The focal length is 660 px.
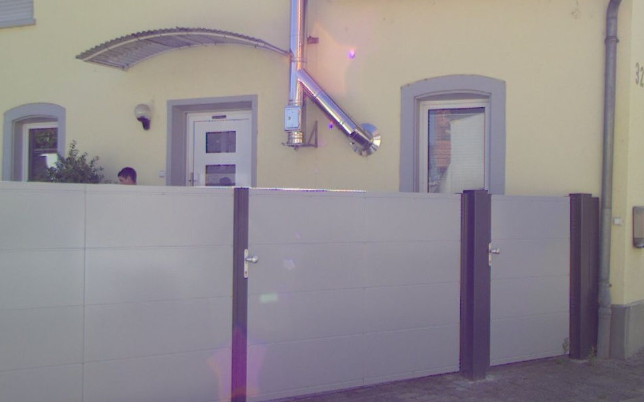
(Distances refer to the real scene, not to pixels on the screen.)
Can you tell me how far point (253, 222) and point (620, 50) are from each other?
4301 millimetres

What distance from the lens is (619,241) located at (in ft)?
22.2

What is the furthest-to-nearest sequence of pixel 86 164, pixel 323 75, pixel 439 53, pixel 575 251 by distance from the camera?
pixel 86 164, pixel 323 75, pixel 439 53, pixel 575 251

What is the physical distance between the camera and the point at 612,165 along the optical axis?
6735mm

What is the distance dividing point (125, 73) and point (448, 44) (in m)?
4.29

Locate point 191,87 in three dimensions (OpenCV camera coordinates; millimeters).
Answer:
(-1680, -1401, 8440)

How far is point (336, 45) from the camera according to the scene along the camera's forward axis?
788cm

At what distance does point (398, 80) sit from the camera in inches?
295

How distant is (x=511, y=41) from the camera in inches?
279

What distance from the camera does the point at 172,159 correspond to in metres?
8.67

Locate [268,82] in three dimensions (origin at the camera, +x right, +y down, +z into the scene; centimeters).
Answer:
(-66, -140, 806)

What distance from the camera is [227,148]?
857 cm

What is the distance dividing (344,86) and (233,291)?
365 centimetres

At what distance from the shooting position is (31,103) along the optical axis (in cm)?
935

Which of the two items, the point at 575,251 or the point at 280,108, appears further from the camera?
the point at 280,108

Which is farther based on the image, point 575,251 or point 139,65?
point 139,65

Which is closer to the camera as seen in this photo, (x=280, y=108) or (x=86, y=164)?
(x=280, y=108)

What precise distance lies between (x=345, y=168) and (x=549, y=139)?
226cm

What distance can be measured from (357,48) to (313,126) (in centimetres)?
102

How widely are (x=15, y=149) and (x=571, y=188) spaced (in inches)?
301

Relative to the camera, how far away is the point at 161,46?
8605 millimetres

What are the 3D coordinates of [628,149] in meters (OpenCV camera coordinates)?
(3.15, -0.51, 6.88)

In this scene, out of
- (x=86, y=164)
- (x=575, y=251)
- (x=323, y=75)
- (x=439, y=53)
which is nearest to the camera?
(x=575, y=251)
